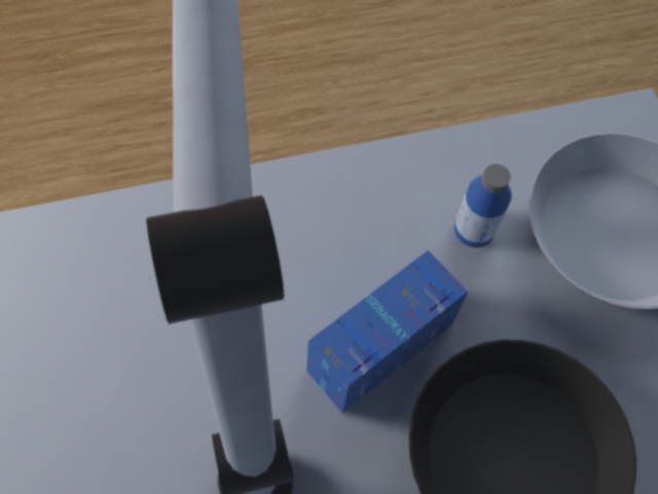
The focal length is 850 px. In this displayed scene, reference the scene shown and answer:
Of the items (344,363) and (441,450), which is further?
(441,450)

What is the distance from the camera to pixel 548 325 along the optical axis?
3.283ft

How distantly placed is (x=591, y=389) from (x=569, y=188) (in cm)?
27.3

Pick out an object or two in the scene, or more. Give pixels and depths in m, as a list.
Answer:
- bottle (483, 207): 0.959 m
- box (384, 330): 0.881 m

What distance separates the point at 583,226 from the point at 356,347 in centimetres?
36.5

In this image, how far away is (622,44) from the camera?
7.227ft

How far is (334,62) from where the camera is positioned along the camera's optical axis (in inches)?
84.17

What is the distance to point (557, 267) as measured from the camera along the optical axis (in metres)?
0.985

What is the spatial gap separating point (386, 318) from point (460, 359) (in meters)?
0.109

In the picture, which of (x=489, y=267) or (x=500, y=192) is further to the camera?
(x=489, y=267)

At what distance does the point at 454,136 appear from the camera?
1113 millimetres

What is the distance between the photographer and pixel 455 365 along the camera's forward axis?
0.937 m

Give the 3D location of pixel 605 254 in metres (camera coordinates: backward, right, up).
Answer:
(-1.041, 0.338, -0.009)

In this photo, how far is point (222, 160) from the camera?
1.598ft

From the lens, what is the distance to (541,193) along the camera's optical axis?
1.055 metres

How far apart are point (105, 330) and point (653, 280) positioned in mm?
653

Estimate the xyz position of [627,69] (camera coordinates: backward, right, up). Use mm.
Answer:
(-2168, 761, 452)
